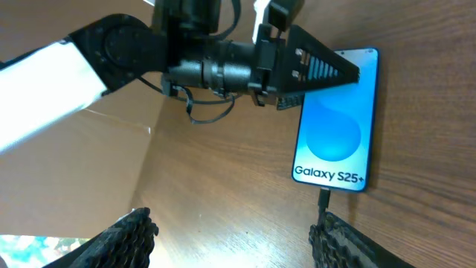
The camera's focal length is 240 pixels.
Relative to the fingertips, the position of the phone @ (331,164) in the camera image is higher.
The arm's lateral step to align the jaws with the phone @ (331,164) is 10.2 cm right.
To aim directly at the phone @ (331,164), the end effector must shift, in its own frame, down.
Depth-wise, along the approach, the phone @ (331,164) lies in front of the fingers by 15.2 cm.
